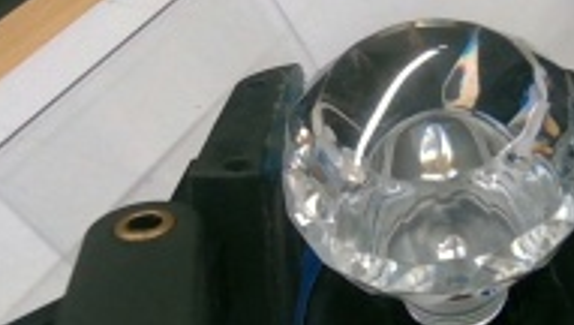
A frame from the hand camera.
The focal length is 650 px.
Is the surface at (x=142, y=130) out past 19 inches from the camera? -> no
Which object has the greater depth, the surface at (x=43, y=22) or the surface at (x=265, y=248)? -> surface at (x=43, y=22)
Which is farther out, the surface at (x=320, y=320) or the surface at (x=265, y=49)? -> surface at (x=265, y=49)
